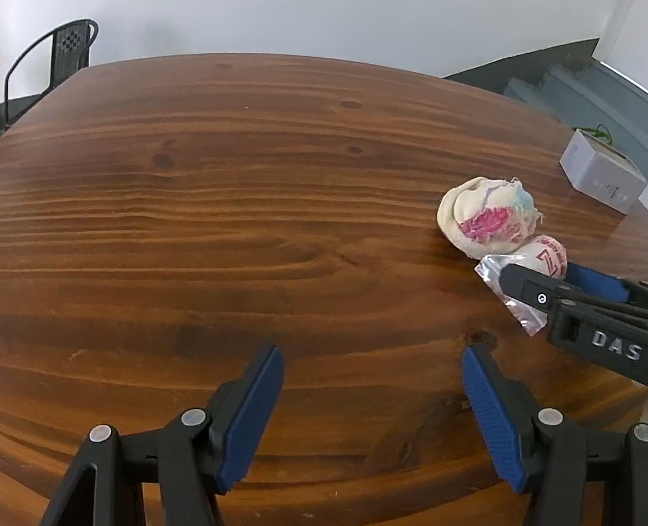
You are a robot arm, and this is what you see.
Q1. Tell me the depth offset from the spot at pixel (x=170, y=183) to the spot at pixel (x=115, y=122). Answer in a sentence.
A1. My estimate is 60 mm.

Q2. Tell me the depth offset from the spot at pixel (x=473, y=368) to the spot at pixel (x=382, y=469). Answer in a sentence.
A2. My estimate is 31 mm.

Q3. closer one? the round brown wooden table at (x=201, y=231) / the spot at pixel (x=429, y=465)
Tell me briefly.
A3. Should be the spot at pixel (x=429, y=465).

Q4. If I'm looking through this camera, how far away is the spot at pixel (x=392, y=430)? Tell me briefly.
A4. Estimated at 141 mm.

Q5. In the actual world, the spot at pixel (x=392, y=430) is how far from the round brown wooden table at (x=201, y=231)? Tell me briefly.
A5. Roughly 161 mm in a straight line.

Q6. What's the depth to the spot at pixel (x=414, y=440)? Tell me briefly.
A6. Somewhere near 138 mm.

